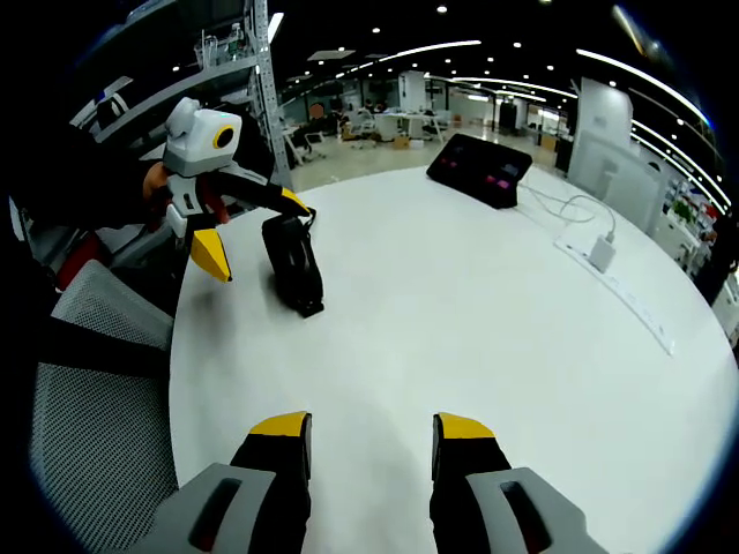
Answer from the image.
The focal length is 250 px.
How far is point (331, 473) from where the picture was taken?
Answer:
13.9 centimetres
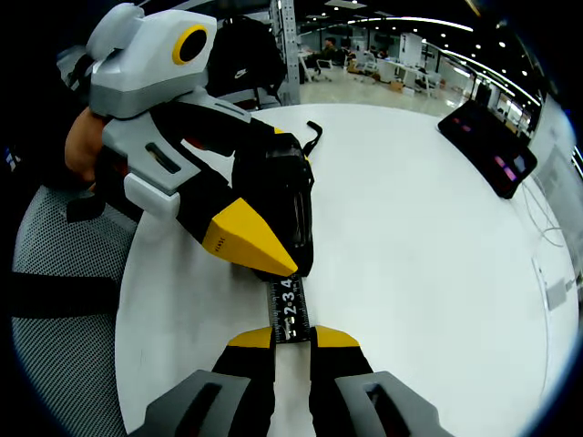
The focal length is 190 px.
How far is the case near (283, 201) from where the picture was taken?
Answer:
9.7 centimetres
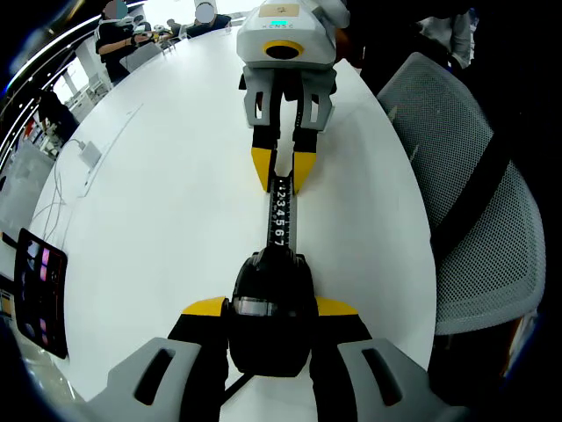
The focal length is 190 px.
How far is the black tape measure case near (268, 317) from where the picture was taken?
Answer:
7.9 centimetres
